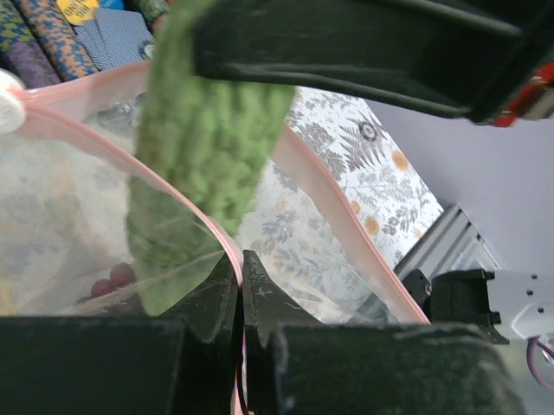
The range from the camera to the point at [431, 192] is 75.7 cm.
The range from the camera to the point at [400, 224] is 63.3 cm.
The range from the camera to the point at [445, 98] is 10.7 cm.
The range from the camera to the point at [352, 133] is 66.1 cm.
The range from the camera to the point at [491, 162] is 67.3 cm.
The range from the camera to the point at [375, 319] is 52.1 cm.
